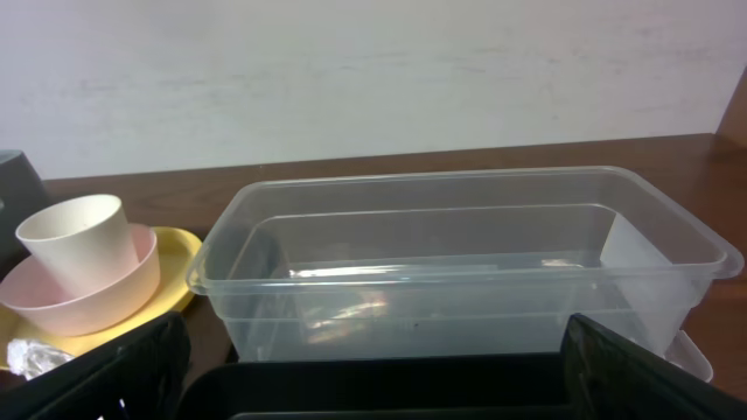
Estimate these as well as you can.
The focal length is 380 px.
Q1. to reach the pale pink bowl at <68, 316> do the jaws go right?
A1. no

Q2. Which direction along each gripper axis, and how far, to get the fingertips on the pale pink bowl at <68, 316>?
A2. left: 235mm, then down: 126mm, then forward: 156mm

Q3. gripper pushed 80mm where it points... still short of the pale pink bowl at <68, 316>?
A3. yes

